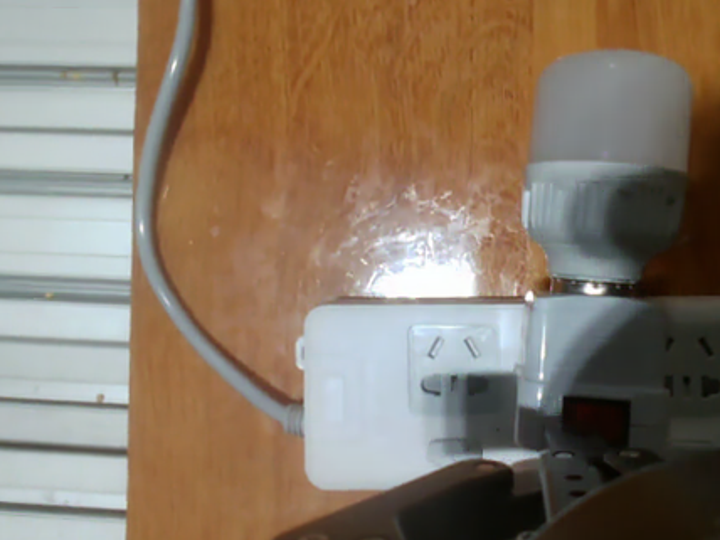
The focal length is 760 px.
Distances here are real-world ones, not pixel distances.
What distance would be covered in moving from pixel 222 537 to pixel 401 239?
5.75 inches

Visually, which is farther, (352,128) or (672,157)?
(352,128)

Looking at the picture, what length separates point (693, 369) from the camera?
26.3 centimetres

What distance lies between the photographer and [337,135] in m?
0.32

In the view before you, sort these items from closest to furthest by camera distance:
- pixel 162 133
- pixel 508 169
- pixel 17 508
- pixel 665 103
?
pixel 665 103, pixel 508 169, pixel 162 133, pixel 17 508

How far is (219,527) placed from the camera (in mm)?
330

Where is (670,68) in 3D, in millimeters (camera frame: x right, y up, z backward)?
(89, 58, -211)

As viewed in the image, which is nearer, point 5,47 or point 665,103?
point 665,103

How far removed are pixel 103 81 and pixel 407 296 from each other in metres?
0.16

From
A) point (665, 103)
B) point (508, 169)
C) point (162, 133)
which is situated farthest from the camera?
point (162, 133)

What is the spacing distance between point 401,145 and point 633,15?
0.349 ft

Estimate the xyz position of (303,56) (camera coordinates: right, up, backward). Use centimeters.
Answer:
(-2.3, 8.9, -32.0)

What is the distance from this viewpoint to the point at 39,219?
0.34m

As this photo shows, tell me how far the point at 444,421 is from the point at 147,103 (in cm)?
18.2

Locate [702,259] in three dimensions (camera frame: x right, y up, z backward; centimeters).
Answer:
(13.6, 0.4, -29.2)

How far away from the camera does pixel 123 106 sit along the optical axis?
1.107 ft

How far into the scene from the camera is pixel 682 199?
0.702ft

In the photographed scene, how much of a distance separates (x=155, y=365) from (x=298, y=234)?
3.28 inches

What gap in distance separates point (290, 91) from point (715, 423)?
0.21 metres

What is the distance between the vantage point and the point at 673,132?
0.692 ft

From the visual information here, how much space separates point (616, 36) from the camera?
297mm

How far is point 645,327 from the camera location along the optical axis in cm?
21.0

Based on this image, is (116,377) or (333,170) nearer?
(333,170)
